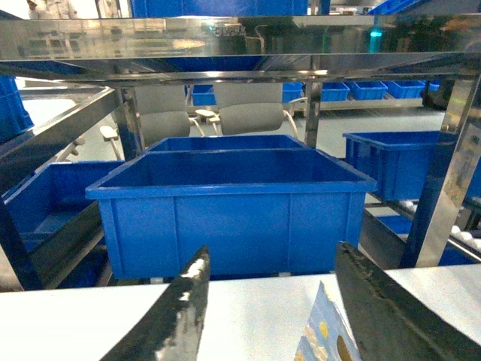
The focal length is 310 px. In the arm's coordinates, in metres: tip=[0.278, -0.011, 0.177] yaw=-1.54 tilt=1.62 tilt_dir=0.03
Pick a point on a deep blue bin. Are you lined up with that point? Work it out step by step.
Deep blue bin: at (271, 210)
Where the gripper would land if it went straight down: below the image
Gap right in the image: about 0.028 m
Gap up in the image: about 0.344 m
Image right, in the arm's axes = (cos(yaw), sin(yaw)) = (cos(-1.54), sin(-1.54)) = (0.031, -1.000)
Image up, in the arm's axes = (-sin(yaw), cos(yaw)) = (1.000, 0.031)
Move = gap right * image right + gap up * image up = 0.028 * (0.031, -1.000) + 0.344 * (1.000, 0.031) = (0.345, -0.017) m
New position = tip + move = (0.278, -0.011) + (0.345, -0.017) = (0.623, -0.028) m
Distance to move = sqrt(0.345^2 + (-0.017)^2) = 0.345 m
Lined up (within 0.02 m)? 0.345 >= 0.02, so no
